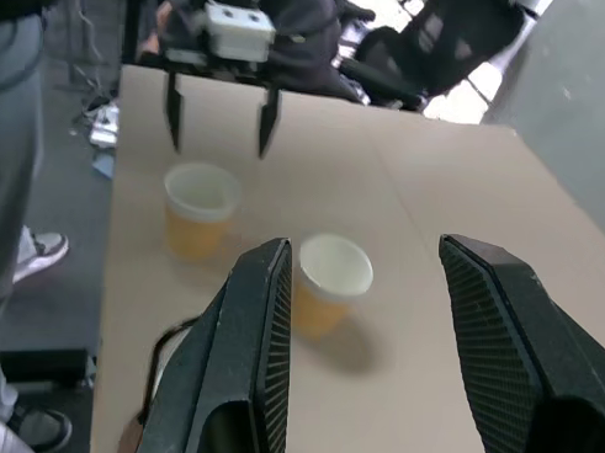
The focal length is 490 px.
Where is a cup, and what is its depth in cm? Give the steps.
Position in the image: (203, 193)
Edges: (202, 162), (204, 257)
Apparent span = √((204 - 202)² + (257 - 162)²) = 95 px
Real span ≈ 9.8 cm
Depth = focal length × real span / apparent span = 490 × 9.8 / 95 = 50.5 cm
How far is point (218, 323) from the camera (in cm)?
7.1
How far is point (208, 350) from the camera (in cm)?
6.7
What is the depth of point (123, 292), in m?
0.45
